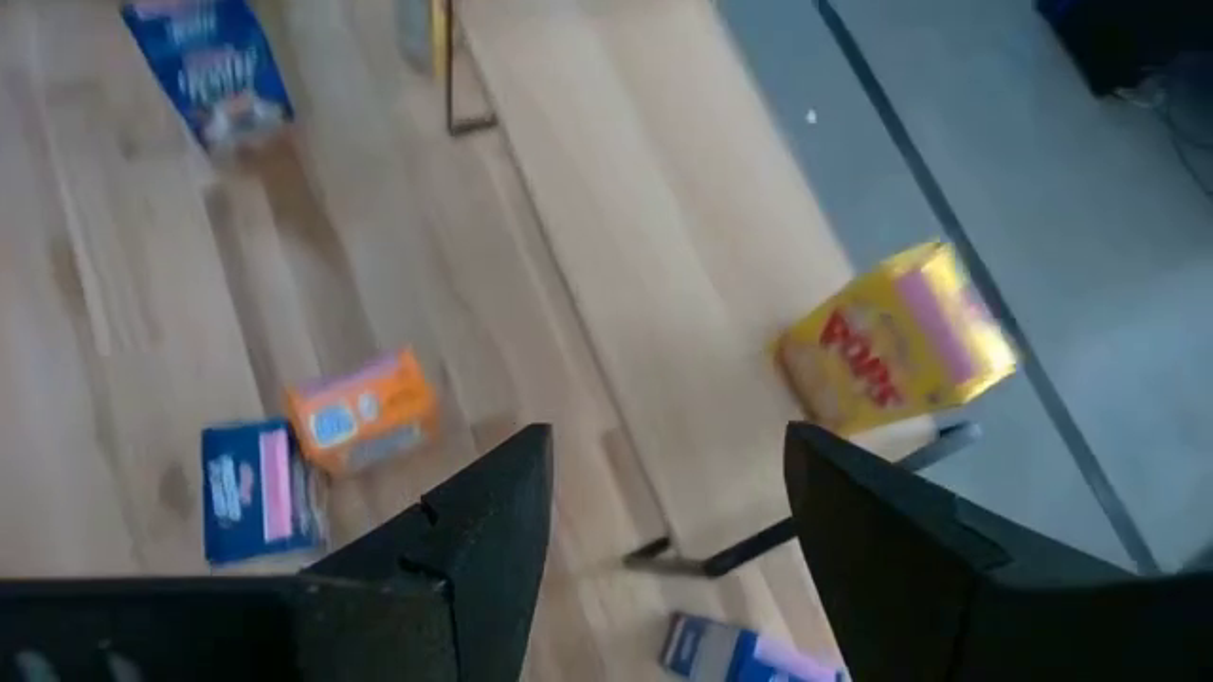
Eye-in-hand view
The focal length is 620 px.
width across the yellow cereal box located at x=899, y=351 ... 7.2 cm.
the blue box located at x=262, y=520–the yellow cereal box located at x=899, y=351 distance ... 33.1 cm.
